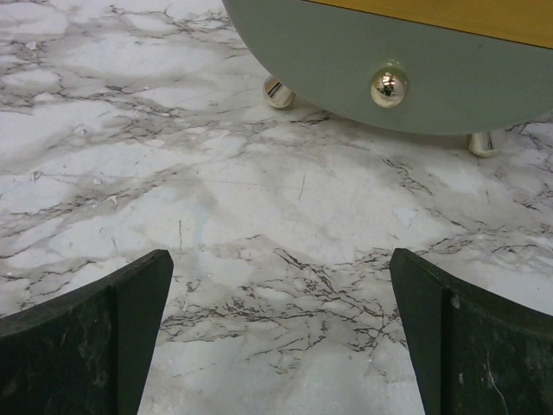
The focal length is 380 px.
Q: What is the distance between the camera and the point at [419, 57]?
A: About 8.0 in
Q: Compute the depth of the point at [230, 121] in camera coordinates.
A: About 11.2 in
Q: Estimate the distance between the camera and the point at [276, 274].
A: About 8.5 in
